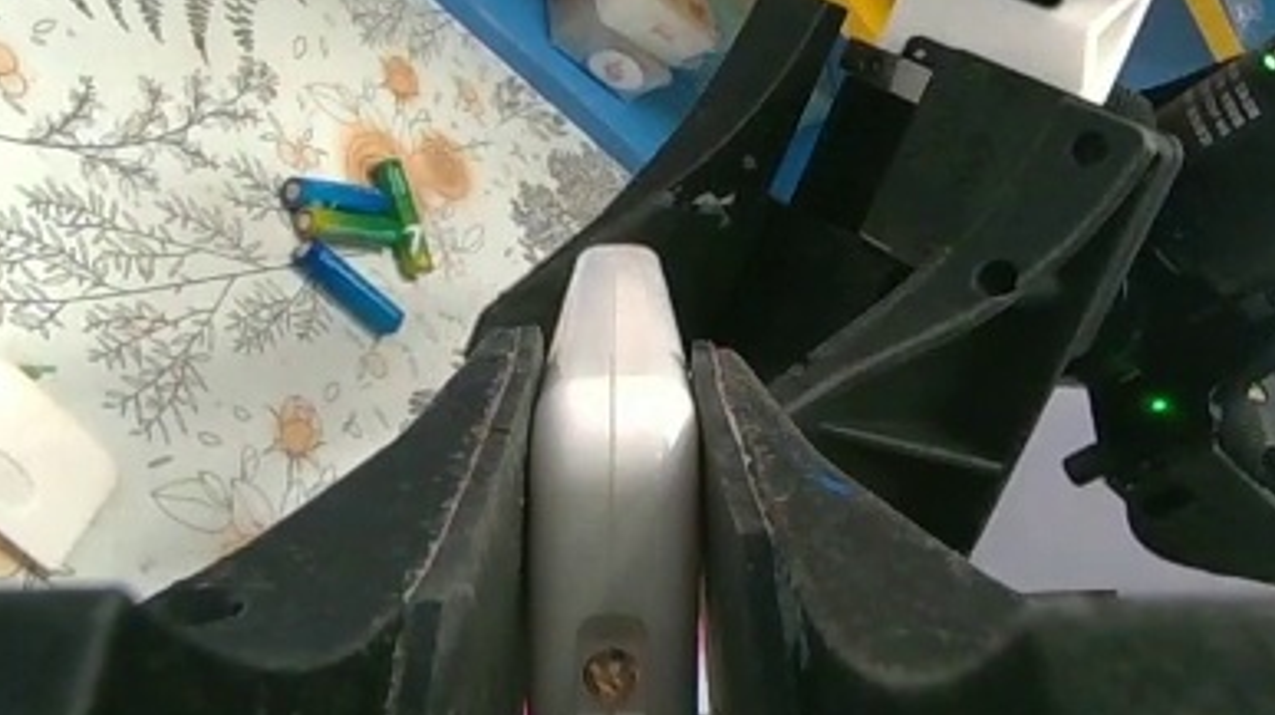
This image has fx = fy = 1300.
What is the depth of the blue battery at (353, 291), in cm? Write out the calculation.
True size: about 4.2 cm
Opposite edges: (301, 247), (396, 328)
Size in the image = sqrt((396 - 301)^2 + (328 - 247)^2) = 125 px
Distance = focal length * true size / size in the image = 1300 * 4.2 / 125 = 43.7 cm
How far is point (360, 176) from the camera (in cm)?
46.3
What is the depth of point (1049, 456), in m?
0.79
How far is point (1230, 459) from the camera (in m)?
0.34
